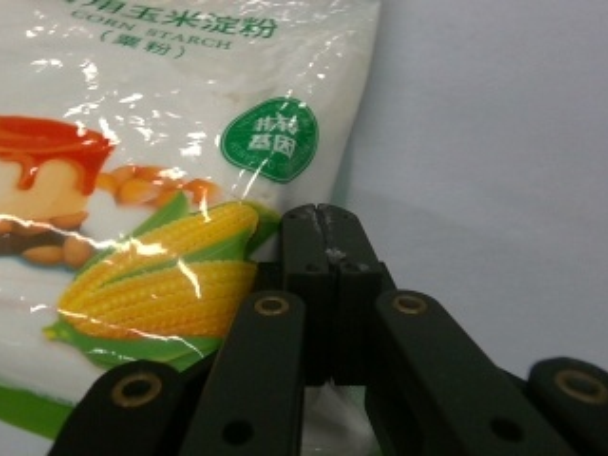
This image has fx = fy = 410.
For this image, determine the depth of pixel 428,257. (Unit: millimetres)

The depth is 124 millimetres.

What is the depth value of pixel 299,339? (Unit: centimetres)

Roughly 6.4 centimetres.

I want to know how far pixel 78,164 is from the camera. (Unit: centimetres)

About 9.8 centimetres from the camera.

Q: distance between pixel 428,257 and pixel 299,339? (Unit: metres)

Around 0.071 metres.

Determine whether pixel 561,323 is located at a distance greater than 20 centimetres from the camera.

no

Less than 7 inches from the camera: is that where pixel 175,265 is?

yes

